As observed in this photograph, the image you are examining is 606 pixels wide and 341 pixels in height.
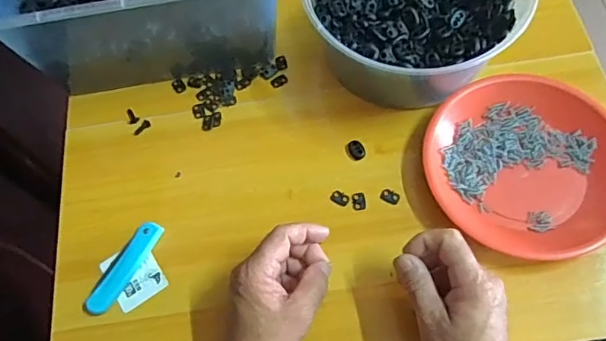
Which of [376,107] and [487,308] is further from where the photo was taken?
[376,107]

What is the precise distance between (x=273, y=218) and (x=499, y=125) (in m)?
0.254

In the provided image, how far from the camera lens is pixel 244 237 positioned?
491 millimetres

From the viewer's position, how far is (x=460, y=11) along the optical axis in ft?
1.676

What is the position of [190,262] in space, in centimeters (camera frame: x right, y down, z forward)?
(-11.0, 9.1, 48.6)

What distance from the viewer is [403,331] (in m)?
0.446

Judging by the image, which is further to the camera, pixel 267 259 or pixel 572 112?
pixel 572 112

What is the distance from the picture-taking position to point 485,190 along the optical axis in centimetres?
49.5

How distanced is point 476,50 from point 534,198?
156 mm

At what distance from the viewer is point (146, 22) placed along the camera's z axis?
1.667ft

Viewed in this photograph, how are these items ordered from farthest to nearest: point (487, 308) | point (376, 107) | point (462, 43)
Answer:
point (376, 107) → point (462, 43) → point (487, 308)

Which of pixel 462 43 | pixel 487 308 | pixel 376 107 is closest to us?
pixel 487 308

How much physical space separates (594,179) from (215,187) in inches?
14.81

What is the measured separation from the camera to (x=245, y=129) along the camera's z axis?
1.789 feet

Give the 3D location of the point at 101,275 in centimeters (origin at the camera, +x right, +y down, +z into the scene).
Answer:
(-19.6, 10.2, 48.3)

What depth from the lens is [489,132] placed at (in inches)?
20.50

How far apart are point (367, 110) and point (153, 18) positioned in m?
0.239

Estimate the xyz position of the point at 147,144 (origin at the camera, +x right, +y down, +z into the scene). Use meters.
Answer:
(-0.171, -0.029, 0.551)

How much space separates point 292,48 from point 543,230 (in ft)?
1.098

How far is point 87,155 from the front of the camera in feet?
1.795

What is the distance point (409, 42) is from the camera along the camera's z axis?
1.623 feet

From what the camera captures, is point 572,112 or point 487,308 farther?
point 572,112

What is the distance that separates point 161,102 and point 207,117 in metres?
0.060
